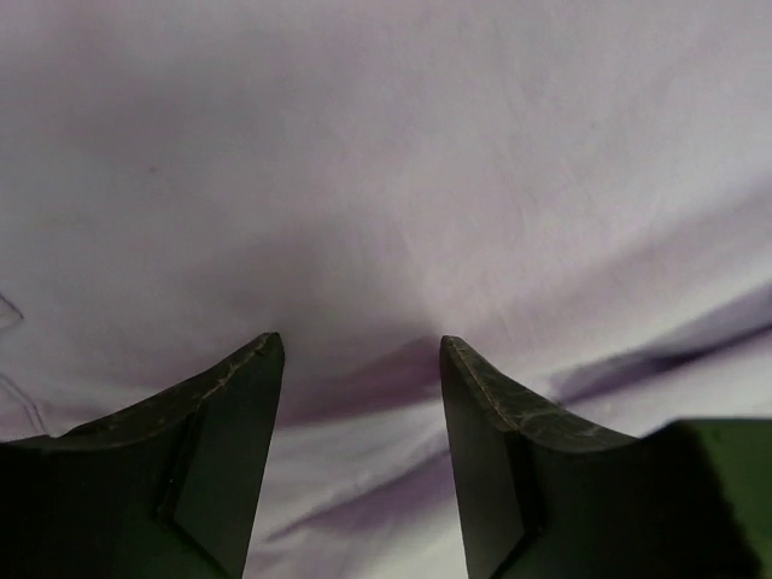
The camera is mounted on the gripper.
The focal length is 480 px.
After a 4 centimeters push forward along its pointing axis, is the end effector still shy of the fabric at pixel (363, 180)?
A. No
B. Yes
A.

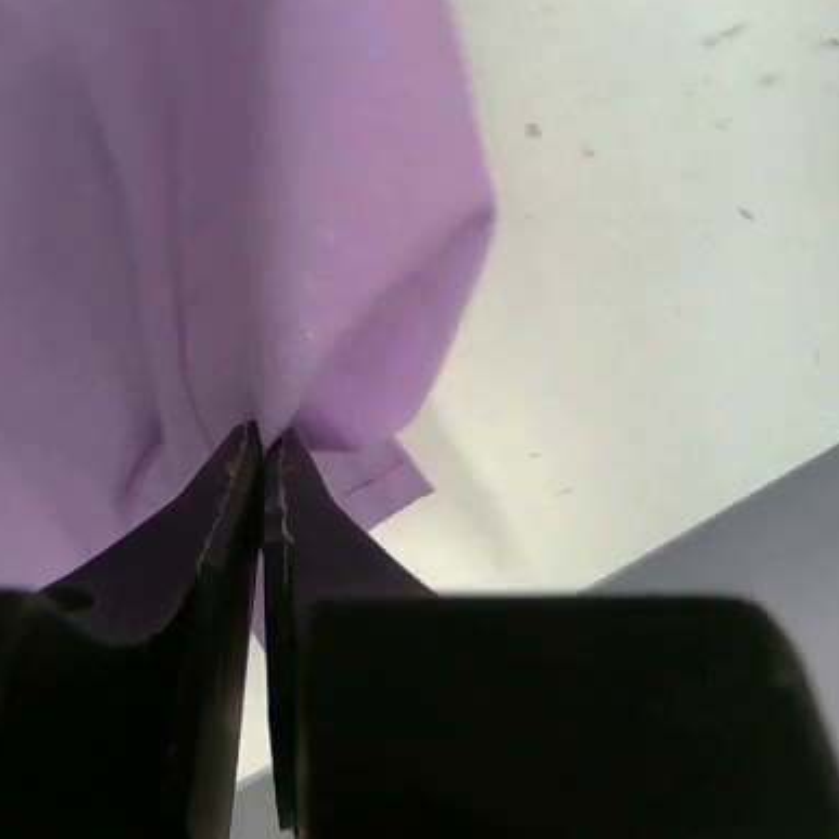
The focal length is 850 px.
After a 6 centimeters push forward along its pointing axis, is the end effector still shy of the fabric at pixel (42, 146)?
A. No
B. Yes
B.

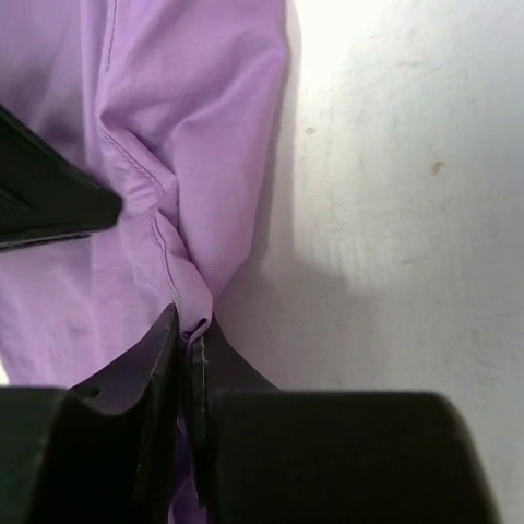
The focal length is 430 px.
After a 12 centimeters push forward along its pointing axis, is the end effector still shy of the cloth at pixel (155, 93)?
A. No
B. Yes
A.

